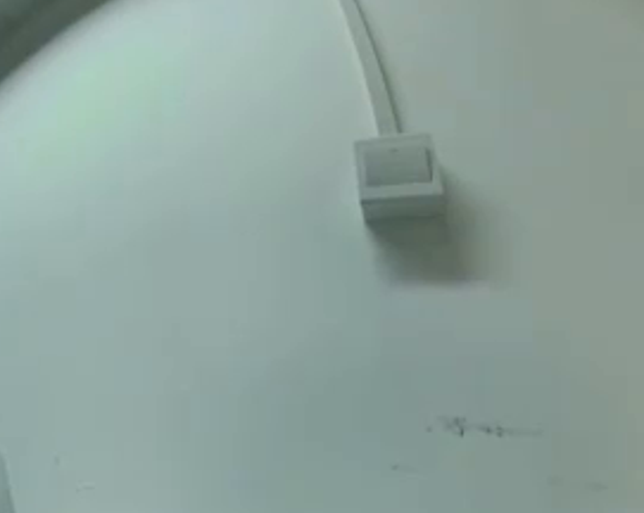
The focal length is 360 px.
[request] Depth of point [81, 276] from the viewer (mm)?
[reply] 488 millimeters.
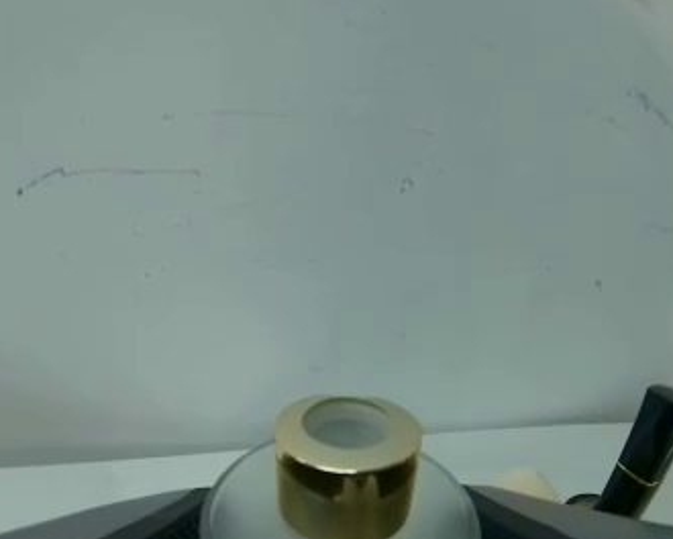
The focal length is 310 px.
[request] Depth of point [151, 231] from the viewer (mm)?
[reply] 165 millimeters.
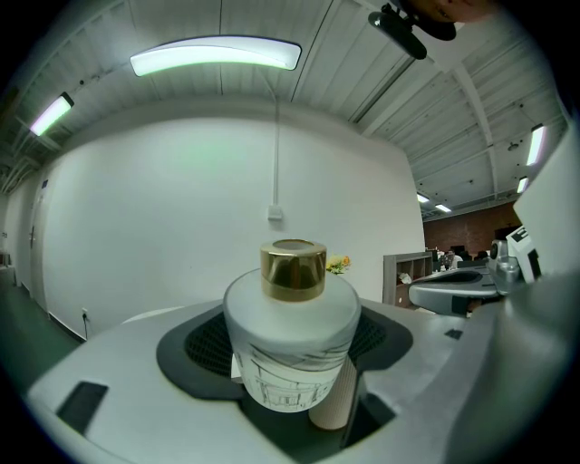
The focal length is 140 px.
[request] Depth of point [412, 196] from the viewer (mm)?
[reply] 1465 millimeters.
